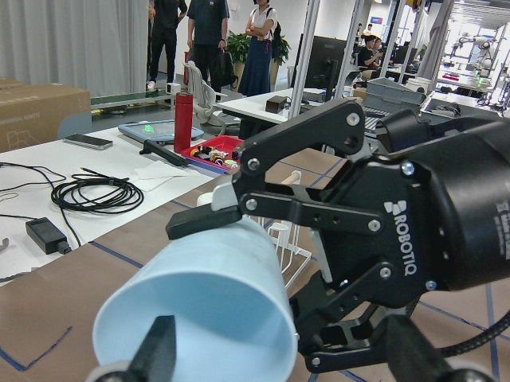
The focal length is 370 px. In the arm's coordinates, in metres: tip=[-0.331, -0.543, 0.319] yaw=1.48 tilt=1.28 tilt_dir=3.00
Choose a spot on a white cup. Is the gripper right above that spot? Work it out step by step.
White cup: at (229, 302)
Where the gripper would land: (285, 324)
Gap right in the picture ≈ -0.025 m
Gap up in the picture ≈ 0.041 m
Picture right, in the arm's axes = (cos(yaw), sin(yaw)) = (cos(1.48), sin(1.48)) = (0.091, 0.996)
Picture up, in the arm's axes = (-sin(yaw), cos(yaw)) = (-0.996, 0.091)
Move = gap right * picture right + gap up * picture up = -0.025 * (0.091, 0.996) + 0.041 * (-0.996, 0.091) = (-0.043, -0.021) m
Target = tip + move = (-0.331, -0.543) + (-0.043, -0.021) = (-0.374, -0.564) m
Length of the move = sqrt((-0.043)^2 + (-0.021)^2) = 0.048 m
Lined up (within 0.02 m)? 0.048 >= 0.02, so no
